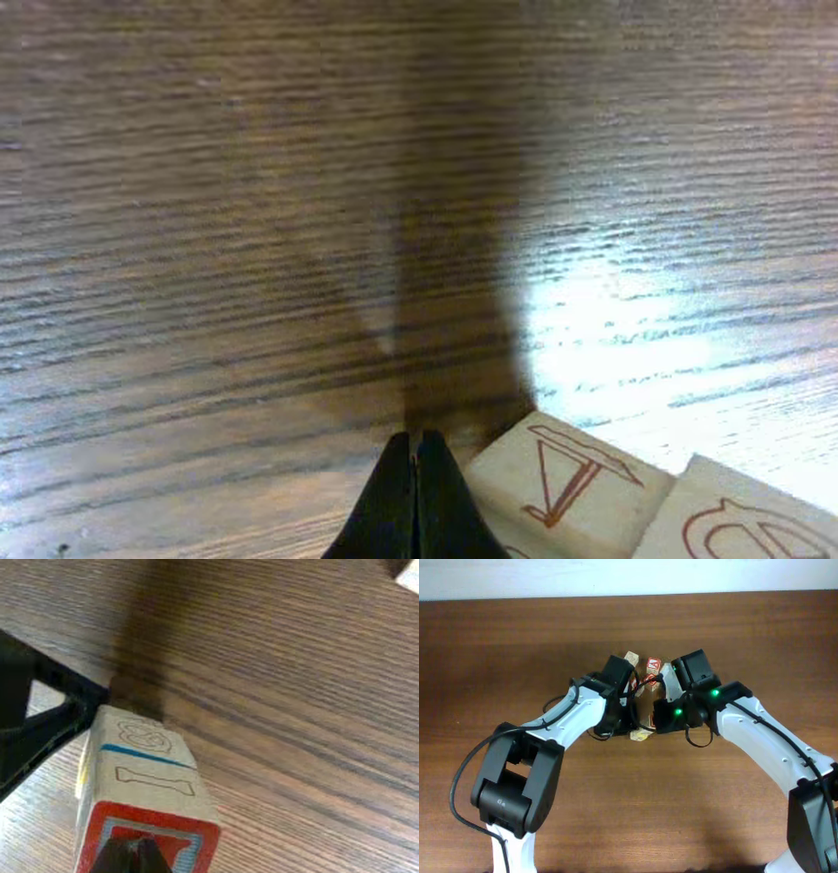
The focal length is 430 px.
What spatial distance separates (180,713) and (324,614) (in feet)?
0.22

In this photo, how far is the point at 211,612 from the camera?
0.568 feet

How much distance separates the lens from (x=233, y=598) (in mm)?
171

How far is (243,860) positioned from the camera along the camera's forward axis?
0.601 feet

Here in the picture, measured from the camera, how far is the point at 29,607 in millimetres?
192

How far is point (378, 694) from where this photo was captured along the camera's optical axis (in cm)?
16.4

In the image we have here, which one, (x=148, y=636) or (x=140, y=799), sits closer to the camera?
(x=140, y=799)

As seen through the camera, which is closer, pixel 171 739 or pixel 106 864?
pixel 106 864

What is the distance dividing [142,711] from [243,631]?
5.3 centimetres

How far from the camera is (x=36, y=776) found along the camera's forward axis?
0.20 m

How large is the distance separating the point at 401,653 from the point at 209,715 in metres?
0.07

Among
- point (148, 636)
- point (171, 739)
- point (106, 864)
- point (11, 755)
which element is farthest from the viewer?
point (148, 636)

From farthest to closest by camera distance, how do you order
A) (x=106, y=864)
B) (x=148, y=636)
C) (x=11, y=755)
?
(x=148, y=636)
(x=11, y=755)
(x=106, y=864)

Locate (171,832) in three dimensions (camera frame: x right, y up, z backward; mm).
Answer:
(-9, -27, -103)

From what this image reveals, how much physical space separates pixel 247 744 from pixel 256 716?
0.038 ft

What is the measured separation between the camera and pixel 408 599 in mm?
158

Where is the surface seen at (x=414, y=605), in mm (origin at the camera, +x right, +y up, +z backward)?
(68, 37, -158)

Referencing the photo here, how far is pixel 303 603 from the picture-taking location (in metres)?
0.17

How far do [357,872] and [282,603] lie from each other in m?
0.10

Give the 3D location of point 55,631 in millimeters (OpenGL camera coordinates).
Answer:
(-71, 39, -190)

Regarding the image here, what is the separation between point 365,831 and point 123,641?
0.12 m

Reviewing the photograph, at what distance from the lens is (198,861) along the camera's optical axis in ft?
0.35

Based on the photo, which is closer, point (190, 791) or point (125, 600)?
point (190, 791)
